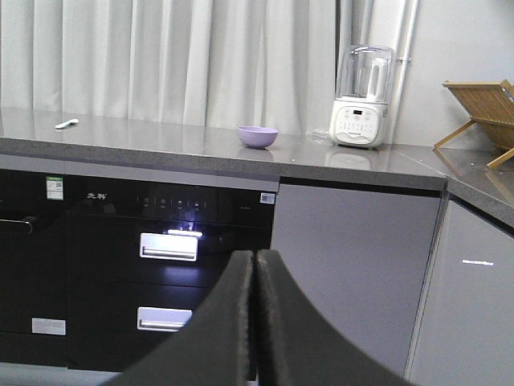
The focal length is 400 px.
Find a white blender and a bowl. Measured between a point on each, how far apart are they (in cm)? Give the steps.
White blender: at (366, 68), depth ≈ 147.7 cm
Bowl: at (258, 137), depth ≈ 122.6 cm
Gap in the image plane ≈ 48.9 cm
Depth gap = 147.7 - 122.6 = 25.1 cm
Total distance = sqrt(gap in the image plane^2 + depth gap^2) = sqrt(48.9^2 + 25.1^2) = 55.0 cm
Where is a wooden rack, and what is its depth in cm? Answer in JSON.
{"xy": [487, 100], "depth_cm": 138.5}
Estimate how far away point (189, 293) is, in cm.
120.6
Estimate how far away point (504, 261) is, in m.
0.86
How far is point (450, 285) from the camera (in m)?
1.06
